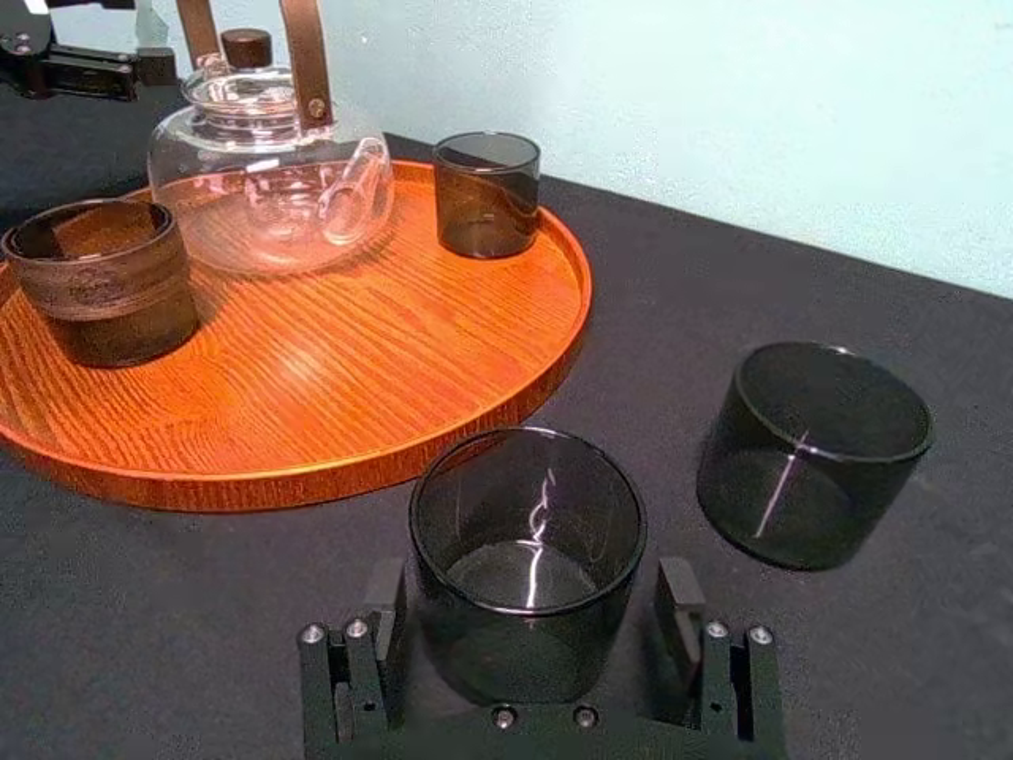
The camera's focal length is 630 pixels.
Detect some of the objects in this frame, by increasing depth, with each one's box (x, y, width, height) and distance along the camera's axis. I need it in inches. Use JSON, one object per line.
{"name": "round wooden tray", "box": [0, 163, 592, 348], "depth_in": 11.8}
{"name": "clear glass teapot", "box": [149, 0, 245, 274], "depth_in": 12.9}

